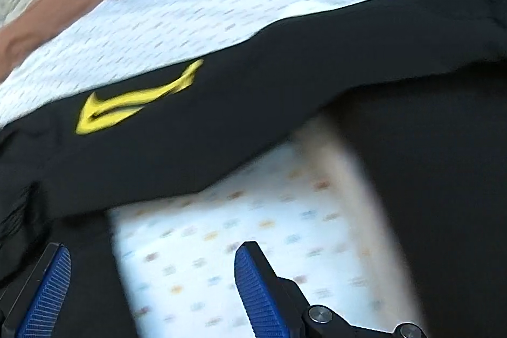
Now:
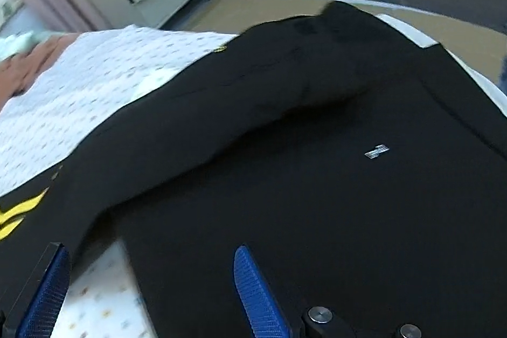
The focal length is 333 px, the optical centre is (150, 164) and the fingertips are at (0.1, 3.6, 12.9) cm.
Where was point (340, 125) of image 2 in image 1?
[504, 89]
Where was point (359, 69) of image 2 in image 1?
out of view
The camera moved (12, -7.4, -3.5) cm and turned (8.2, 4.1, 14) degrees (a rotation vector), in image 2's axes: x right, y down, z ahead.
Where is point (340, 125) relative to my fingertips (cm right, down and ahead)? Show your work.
Same point in image 1: (504, 89)
Lens distortion: too large to triangulate
Depth by eye ≈ 16.9 cm
Right of the camera ≈ 11.0 cm
Down from the camera ≈ -2.2 cm
From the fingertips = (right, down, depth) - fingertips = (11.0, -2.2, 16.9) - (0.1, 3.6, 12.9) = (10.9, -5.8, 4.0) cm
Between the fingers? no
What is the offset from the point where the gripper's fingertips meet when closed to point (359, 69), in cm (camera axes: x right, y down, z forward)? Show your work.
Same point in image 1: out of view, so can't triangulate
Depth by eye ≈ 17.0 cm
Right of the camera ≈ 12.9 cm
Down from the camera ≈ -5.8 cm
From the fingertips = (right, down, depth) - fingertips = (12.9, -5.8, 17.0) - (0.1, 3.6, 12.9) = (12.8, -9.4, 4.1) cm
Between the fingers? no
